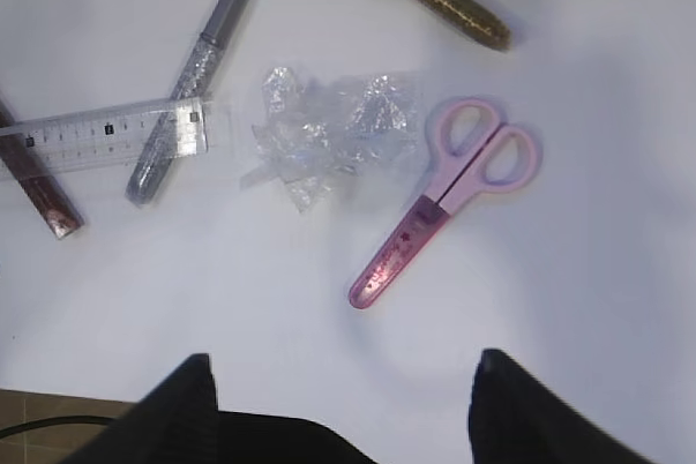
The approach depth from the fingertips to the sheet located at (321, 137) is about 0.200 m.
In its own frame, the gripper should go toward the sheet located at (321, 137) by 0.007 m to the left and 0.002 m up.
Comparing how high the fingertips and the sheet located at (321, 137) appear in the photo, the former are lower.
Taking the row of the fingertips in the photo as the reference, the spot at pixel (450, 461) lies below it.
